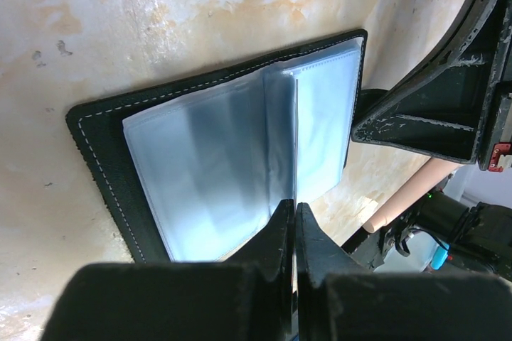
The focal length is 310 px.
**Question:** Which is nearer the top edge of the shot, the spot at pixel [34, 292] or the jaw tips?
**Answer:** The jaw tips.

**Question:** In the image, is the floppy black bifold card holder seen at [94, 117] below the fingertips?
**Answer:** Nope.

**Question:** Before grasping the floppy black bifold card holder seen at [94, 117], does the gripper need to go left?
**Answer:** Yep.

